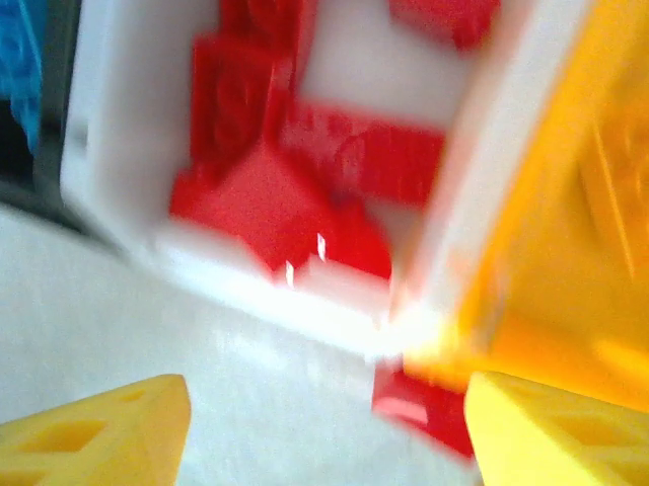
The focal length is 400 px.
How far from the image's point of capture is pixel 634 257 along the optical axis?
0.143 metres

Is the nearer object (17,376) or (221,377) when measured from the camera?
(221,377)

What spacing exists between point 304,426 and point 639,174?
18.9 centimetres

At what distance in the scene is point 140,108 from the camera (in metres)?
0.130

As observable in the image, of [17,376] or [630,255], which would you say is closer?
[630,255]

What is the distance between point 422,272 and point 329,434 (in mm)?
142

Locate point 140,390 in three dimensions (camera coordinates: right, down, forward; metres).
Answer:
(-0.037, 0.030, 0.081)

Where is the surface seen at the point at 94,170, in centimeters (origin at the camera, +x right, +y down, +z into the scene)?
(-6.9, -2.3, 12.1)

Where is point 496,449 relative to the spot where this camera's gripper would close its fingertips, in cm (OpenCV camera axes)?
(3.4, 0.6, -1.4)

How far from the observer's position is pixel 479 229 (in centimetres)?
10.1

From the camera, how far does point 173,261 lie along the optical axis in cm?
16.0

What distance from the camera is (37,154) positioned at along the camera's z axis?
120 millimetres

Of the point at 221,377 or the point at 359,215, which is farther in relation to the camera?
the point at 221,377

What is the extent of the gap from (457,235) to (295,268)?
0.070 metres

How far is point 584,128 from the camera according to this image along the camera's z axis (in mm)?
91

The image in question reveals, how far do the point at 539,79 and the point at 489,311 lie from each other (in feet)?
0.188

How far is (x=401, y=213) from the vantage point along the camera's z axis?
158mm

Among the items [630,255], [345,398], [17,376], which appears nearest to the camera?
[630,255]

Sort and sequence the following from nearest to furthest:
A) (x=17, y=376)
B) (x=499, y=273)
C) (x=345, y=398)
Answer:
1. (x=499, y=273)
2. (x=345, y=398)
3. (x=17, y=376)

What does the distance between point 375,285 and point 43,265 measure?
0.194m

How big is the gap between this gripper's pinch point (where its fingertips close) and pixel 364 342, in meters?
0.064

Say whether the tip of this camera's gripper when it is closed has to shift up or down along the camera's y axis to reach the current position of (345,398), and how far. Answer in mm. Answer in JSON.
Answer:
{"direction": "down", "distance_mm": 45}

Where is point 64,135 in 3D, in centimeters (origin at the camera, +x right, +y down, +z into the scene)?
(-7.5, -3.2, 11.5)

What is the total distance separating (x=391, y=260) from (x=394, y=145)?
0.044 m

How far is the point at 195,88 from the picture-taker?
0.485ft

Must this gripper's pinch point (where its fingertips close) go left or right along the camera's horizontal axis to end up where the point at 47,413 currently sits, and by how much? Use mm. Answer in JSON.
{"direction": "left", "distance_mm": 51}

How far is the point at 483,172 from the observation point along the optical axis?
0.321 ft
